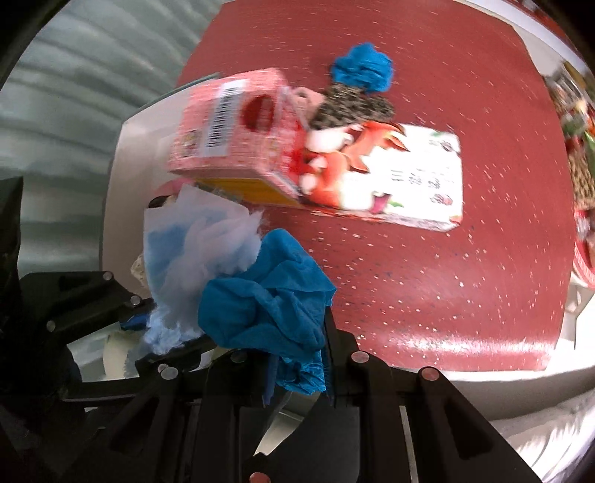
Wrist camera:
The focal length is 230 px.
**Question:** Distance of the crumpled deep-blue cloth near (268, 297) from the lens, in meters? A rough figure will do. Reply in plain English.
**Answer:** The crumpled deep-blue cloth near (268, 297) has a depth from the camera of 0.09 meters.

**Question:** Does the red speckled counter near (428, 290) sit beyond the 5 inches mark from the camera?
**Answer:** Yes.

